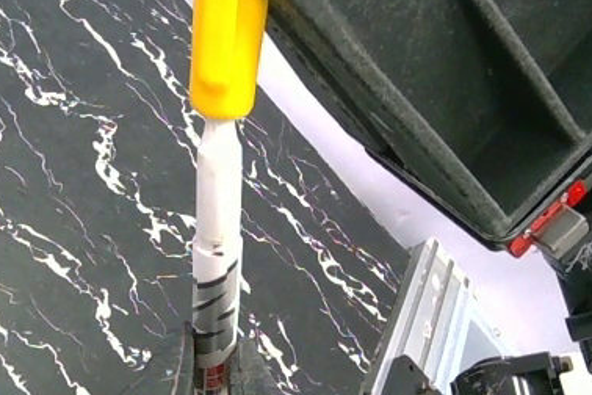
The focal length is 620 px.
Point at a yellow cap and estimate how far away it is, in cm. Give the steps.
Pixel: (227, 11)
Edge pixels: (194, 4), (265, 7)
Span in pixels = √((265 − 194)² + (7 − 4)²) = 71 px
Real span ≈ 1.0 cm
Distance = focal length × real span ÷ span in pixels = 620 × 1.0 ÷ 71 = 8.7 cm
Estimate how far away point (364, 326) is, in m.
0.55
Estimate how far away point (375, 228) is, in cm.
63.5
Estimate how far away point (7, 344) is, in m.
0.33
